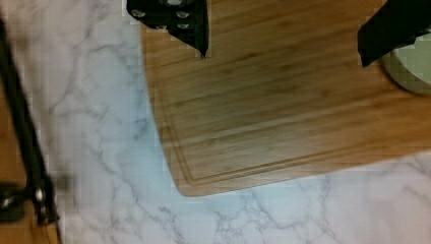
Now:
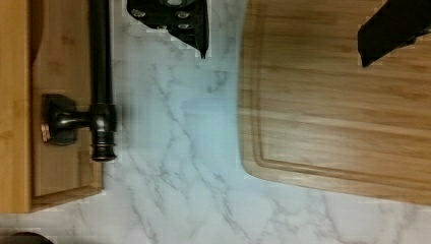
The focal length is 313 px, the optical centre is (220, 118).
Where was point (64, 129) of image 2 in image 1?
[8, 209]
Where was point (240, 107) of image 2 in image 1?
[163, 143]
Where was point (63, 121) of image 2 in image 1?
[6, 201]
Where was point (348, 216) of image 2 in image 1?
[277, 203]
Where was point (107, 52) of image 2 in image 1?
[31, 131]
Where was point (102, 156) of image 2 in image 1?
[45, 218]
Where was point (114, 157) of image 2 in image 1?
[57, 217]
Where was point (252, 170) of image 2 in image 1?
[187, 192]
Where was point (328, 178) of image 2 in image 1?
[249, 176]
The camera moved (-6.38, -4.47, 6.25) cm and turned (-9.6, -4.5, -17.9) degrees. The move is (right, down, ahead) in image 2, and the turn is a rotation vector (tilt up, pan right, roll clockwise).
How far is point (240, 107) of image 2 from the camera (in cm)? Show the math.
Same point in image 1: (163, 143)
Lens distortion: small
Without the rotation = (163, 143) rotated by (9.6, 4.5, 17.9) degrees = (191, 76)
Parallax in x = 191 - 240 = -49 px
Pixels from centre = 191 - 220 = -29 px
Depth = (focal length · move right - pixels from centre · move ahead) / parallax = (313 · (-6.38) - (-29) · 6.25) / (-49) = (-1996.94 - (-181.25)) / (-49) = -1815.69 / (-49) = 37.1 cm
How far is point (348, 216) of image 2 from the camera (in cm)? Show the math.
Same point in image 1: (277, 203)
Lens distortion: small
Without the rotation = (277, 203) rotated by (9.6, 4.5, 17.9) degrees = (280, 167)
Parallax in x = 280 - 348 = -68 px
Pixels from centre = 280 - 220 = 60 px
Depth = (focal length · move right - pixels from centre · move ahead) / parallax = (313 · (-6.38) - 60 · 6.25) / (-68) = (-1996.94 - 375) / (-68) = -2371.94 / (-68) = 34.9 cm
